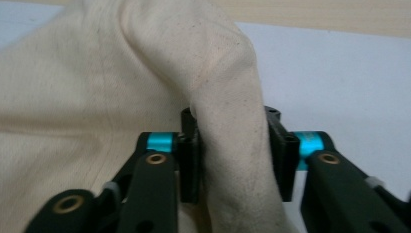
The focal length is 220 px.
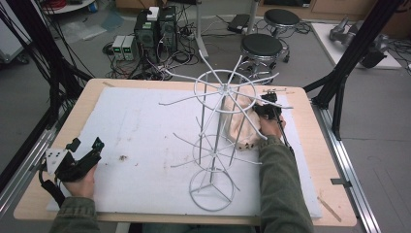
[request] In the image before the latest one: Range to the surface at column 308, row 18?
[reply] 0.179 meters
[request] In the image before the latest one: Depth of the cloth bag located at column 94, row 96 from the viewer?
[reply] 0.125 meters
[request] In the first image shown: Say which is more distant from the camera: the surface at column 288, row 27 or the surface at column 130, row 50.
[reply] The surface at column 288, row 27
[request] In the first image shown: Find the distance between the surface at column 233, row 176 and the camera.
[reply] 0.076 meters
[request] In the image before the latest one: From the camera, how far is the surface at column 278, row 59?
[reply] 0.139 meters
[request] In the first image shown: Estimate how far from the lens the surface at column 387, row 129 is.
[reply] 0.112 meters
